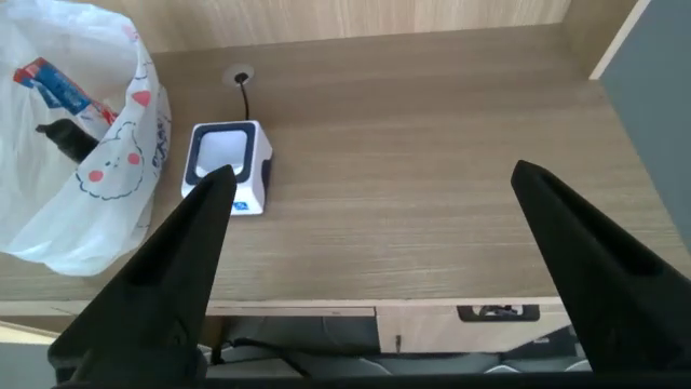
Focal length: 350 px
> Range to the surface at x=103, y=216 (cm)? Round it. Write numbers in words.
thirty-nine centimetres
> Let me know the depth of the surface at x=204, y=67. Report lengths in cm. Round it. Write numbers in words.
sixty-four centimetres
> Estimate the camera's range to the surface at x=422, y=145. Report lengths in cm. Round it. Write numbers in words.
fifty-one centimetres
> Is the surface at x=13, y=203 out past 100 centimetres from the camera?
no
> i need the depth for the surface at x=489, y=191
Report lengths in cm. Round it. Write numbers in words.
forty-seven centimetres
